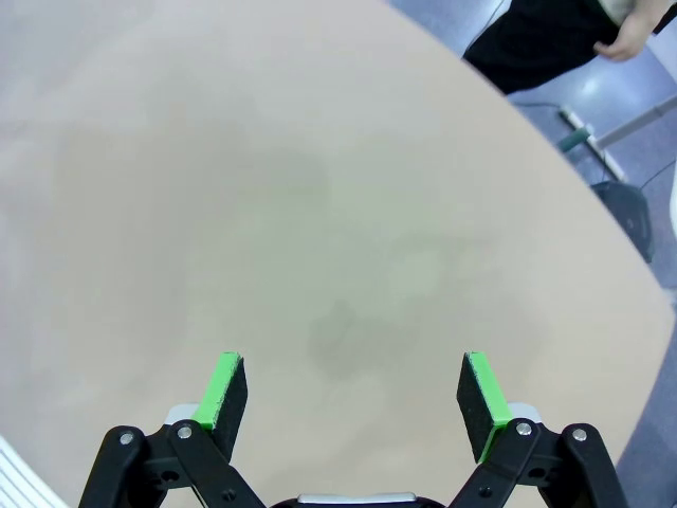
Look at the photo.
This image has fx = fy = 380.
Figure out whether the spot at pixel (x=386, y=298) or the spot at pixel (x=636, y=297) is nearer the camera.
Between the spot at pixel (x=386, y=298) and the spot at pixel (x=636, y=297), the nearer to the camera turns out to be the spot at pixel (x=386, y=298).
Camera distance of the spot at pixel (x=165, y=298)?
The camera is separated from the spot at pixel (x=165, y=298) by 28.0 cm.
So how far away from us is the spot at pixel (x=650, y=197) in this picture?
The estimated depth of the spot at pixel (x=650, y=197) from the camera is 161.8 cm.
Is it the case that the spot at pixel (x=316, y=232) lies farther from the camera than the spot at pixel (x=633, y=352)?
no
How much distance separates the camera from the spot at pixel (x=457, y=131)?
The spot at pixel (x=457, y=131) is at a depth of 35.0 cm.
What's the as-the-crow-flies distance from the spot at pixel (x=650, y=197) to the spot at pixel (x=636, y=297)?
The distance of the spot at pixel (x=650, y=197) from the spot at pixel (x=636, y=297) is about 189.1 cm.
